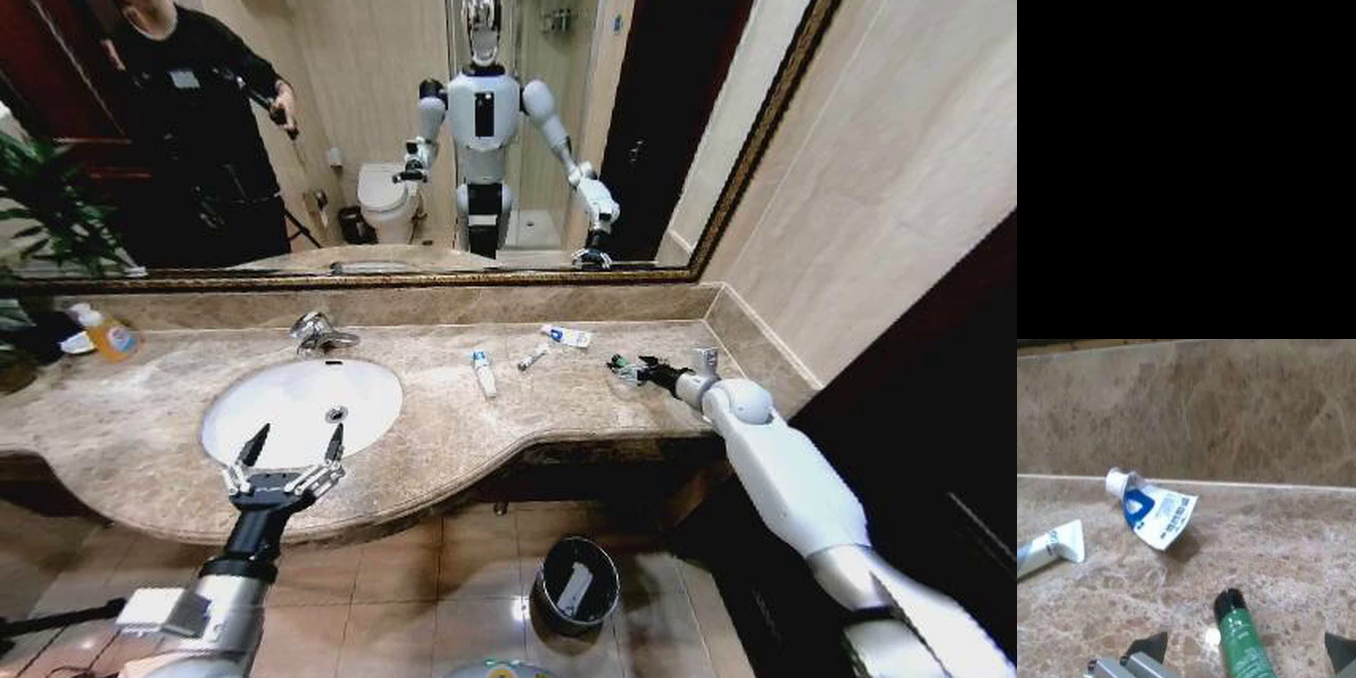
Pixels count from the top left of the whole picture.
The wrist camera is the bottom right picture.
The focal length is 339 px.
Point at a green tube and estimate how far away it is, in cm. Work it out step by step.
Location: (1241, 643)
Edges: (1220, 647), (1256, 632)
Apparent span = √((1256 - 1220)² + (647 - 632)²) = 39 px
Actual span ≈ 2.5 cm
Distance = focal length · actual span / apparent span = 339 · 2.5 / 39 = 21.7 cm
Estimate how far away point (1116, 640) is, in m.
0.26
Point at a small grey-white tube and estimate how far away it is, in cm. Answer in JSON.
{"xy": [1017, 561], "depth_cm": 31.8}
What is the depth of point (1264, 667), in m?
0.20
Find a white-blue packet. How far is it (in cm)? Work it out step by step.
Location: (1154, 509)
Edges: (1134, 533), (1153, 485)
Apparent span = √((1153 - 1134)² + (533 - 485)²) = 52 px
Actual span ≈ 5.4 cm
Distance = focal length · actual span / apparent span = 339 · 5.4 / 52 = 35.2 cm
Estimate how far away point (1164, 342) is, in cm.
35.4
